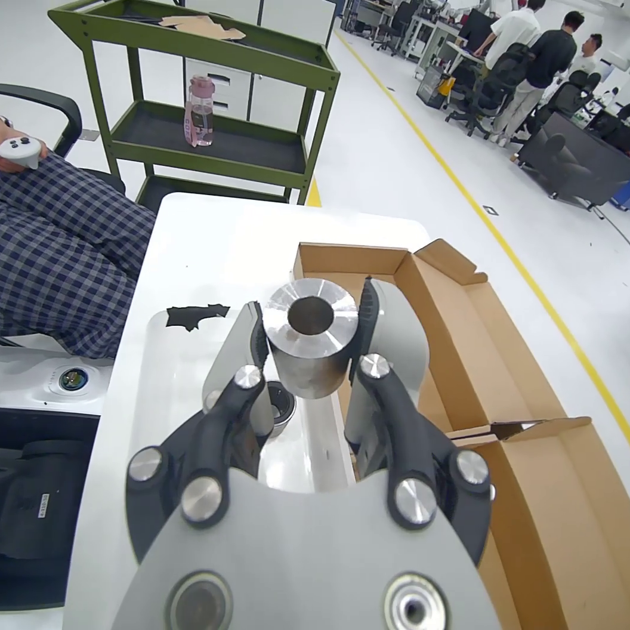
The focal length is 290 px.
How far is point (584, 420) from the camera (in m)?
0.419
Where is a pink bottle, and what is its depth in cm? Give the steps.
Pixel: (200, 111)
Endpoints: (197, 147), (200, 76)
Size in the image = √((200 − 197)² + (147 − 76)²) = 71 px
Actual size ≈ 22.1 cm
Depth = focal length × actual size ÷ size in the image = 290 × 22.1 ÷ 71 = 90.3 cm
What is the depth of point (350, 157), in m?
2.064
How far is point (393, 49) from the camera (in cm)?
447.8
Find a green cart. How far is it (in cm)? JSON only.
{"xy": [200, 52], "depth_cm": 66.5}
